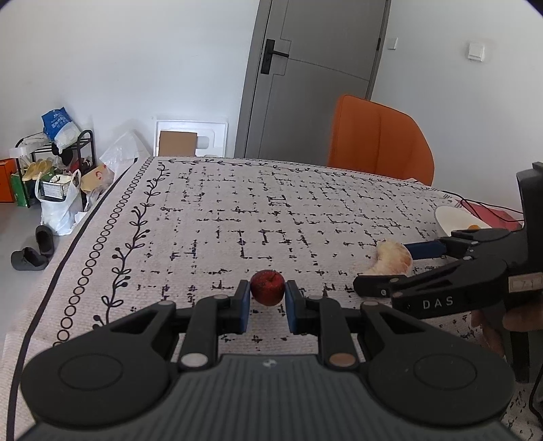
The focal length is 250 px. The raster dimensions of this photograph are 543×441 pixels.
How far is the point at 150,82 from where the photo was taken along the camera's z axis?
124.8 cm

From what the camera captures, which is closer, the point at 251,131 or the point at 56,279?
the point at 56,279

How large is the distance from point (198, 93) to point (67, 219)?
3.625 ft

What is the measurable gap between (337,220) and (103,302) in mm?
266

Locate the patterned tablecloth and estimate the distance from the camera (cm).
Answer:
(237, 210), 28.9 cm

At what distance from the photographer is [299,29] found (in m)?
1.206

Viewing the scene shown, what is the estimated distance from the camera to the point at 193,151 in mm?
1506

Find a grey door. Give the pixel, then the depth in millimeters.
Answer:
(312,78), 1416 millimeters

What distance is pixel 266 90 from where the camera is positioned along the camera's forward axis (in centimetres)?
141.8

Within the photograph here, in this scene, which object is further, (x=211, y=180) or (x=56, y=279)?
(x=211, y=180)

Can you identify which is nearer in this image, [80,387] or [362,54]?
[80,387]

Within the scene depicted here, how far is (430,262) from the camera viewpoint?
268 mm

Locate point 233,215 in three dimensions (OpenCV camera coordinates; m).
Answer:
(-0.039, -0.012, 0.279)

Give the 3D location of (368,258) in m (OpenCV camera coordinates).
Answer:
(0.106, 0.034, 0.255)

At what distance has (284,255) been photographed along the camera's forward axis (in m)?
0.235

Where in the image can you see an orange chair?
(380,142)

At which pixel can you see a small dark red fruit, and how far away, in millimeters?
[267, 286], 141 millimeters

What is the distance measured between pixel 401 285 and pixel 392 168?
0.769m

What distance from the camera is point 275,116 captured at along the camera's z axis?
152.7cm

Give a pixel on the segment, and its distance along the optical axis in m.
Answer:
(392, 257), 0.232 m

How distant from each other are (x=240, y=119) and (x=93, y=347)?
1.617 m

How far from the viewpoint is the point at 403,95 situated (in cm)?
121.7
